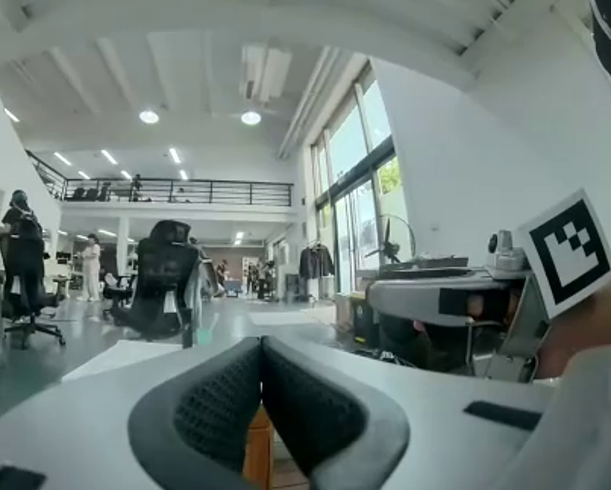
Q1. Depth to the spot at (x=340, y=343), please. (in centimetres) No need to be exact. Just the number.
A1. 265

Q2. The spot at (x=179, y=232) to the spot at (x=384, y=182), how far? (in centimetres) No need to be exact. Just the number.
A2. 349

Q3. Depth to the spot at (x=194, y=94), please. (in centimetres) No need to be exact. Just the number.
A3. 531

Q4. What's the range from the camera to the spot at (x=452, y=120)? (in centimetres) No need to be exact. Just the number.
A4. 216

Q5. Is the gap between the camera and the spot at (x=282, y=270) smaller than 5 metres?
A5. no

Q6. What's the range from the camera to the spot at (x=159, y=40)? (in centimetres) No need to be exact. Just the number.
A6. 339

